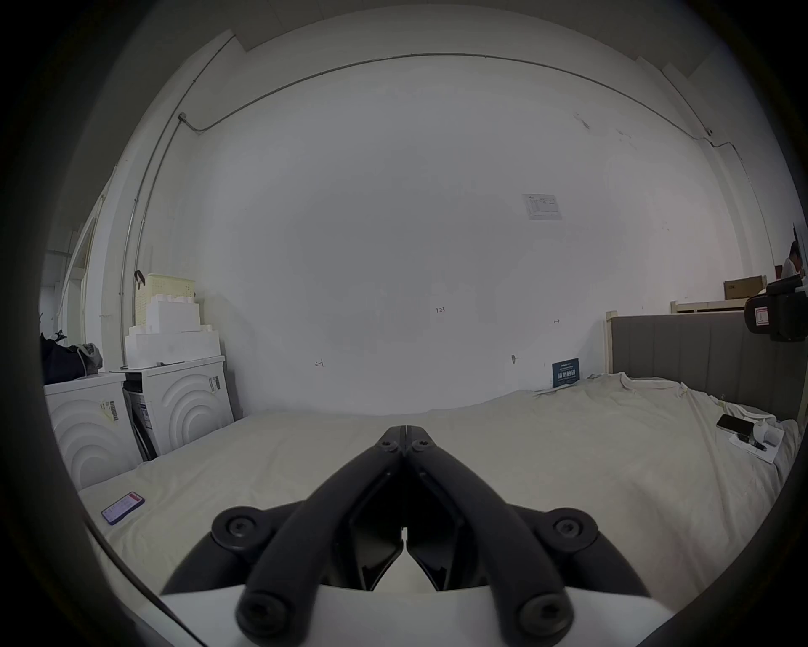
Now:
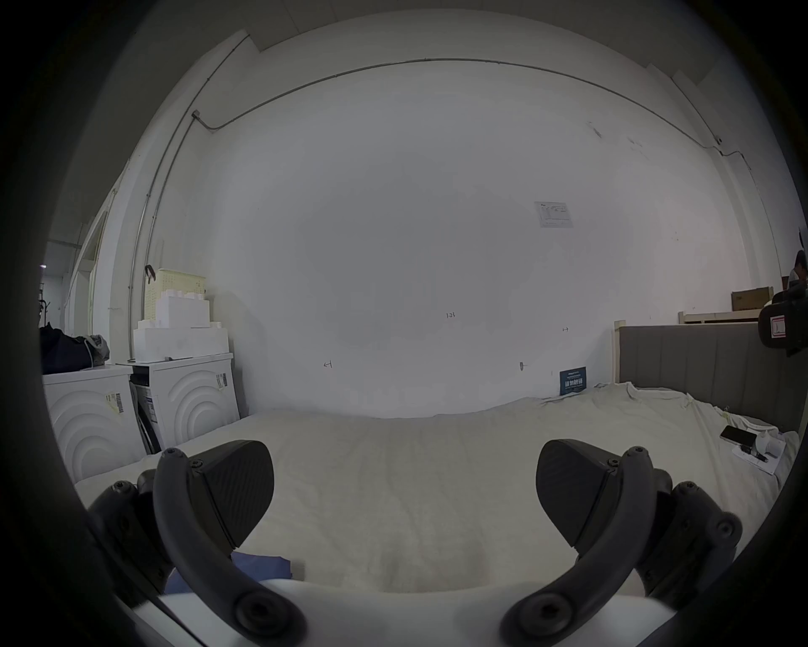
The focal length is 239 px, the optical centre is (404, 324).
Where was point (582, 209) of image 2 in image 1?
[571, 201]
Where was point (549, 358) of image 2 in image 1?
[541, 348]
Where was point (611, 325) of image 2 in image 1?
[602, 316]
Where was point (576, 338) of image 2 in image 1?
[567, 330]
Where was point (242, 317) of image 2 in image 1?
[232, 319]
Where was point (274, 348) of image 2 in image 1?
[265, 349]
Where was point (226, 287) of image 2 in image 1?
[215, 290]
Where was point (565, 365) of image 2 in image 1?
[557, 357]
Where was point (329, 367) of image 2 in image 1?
[321, 366]
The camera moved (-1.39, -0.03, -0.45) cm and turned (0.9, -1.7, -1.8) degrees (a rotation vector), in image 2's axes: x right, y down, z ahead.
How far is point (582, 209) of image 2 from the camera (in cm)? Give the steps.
Match in image 1: (571, 201)
Lens distortion: too large to triangulate
Depth ≈ 105.6 cm
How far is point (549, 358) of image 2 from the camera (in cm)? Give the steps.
Match in image 1: (541, 348)
Lens distortion: too large to triangulate
Depth ≈ 107.3 cm
